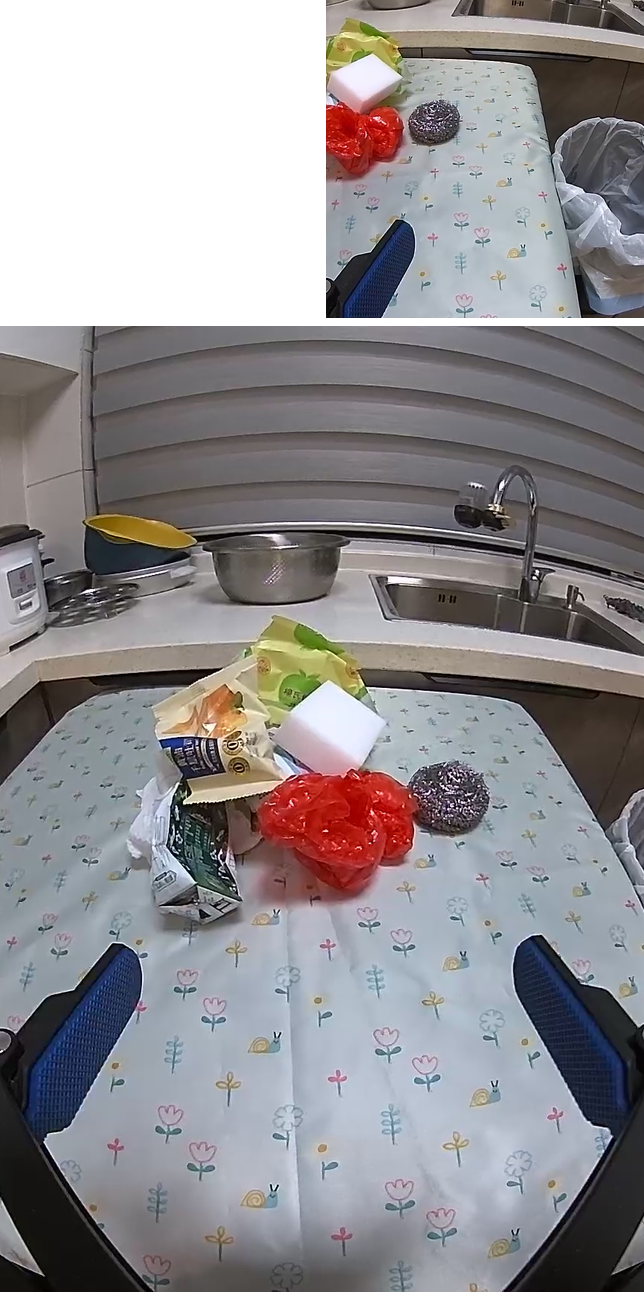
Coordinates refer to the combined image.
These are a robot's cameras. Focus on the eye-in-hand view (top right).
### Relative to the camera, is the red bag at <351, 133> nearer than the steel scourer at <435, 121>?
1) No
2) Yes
2

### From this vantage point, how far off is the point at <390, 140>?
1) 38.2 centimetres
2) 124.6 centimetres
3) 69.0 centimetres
1

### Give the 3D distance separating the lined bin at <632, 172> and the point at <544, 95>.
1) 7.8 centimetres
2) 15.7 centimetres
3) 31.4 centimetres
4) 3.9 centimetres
3

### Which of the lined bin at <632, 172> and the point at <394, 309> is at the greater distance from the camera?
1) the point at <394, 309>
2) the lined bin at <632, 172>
2

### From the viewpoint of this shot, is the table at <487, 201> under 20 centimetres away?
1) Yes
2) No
2

